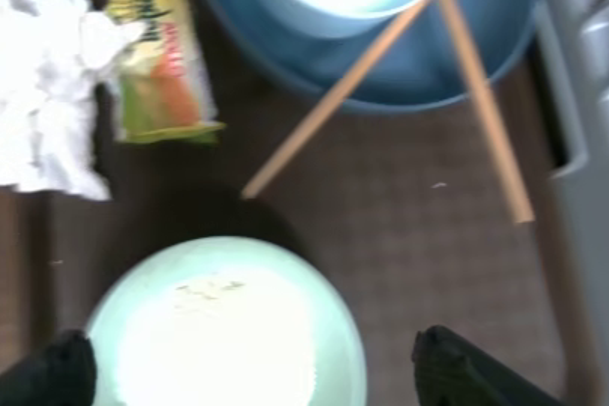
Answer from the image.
The white tissue seen at x=21, y=98 relative to the end effector axis, up/down, as seen from the wrist camera? (Unit: centimeters) Answer in JSON. Positive means up.

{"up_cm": 0.5}

In gripper terms, how much left/right and up/down until the tool tip points at the yellow-green snack wrapper seen at x=161, y=84? (Unit: centimeters) Answer in JSON. Count right and up as positive.

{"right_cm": -4.8, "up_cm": 0.2}

Which way is the blue plate seen at x=412, y=83 from the gripper, left or right? Answer in JSON.

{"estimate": "right"}

Are the gripper fingertips closer than 20 centimetres to the smooth mint-green bowl seen at x=194, y=265? Answer in JSON.

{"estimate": true}

The white tissue seen at x=21, y=98, relative to the gripper: left side or right side? Answer in JSON.

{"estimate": "left"}

